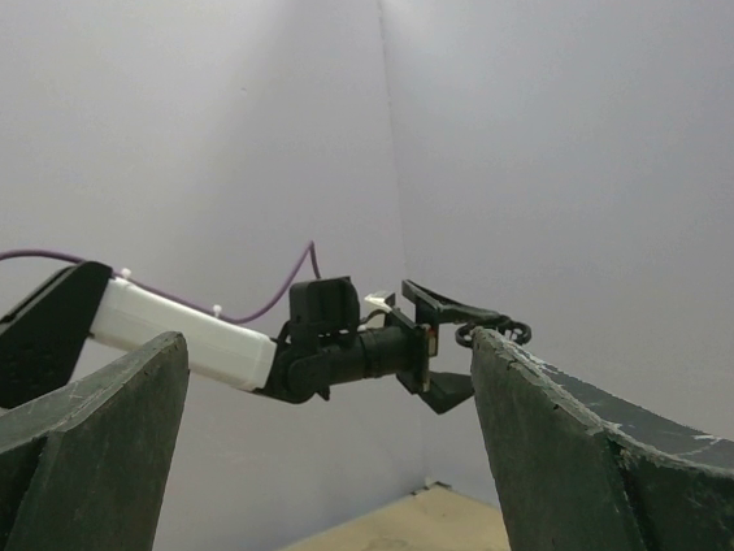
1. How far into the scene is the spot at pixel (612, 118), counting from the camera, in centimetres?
70.6 cm
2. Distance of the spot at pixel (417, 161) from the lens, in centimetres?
98.5 cm
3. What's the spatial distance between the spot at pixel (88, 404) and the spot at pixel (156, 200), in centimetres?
74.5 cm
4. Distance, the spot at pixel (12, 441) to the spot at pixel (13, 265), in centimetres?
72.0 cm
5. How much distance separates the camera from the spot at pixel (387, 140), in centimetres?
102.6 cm
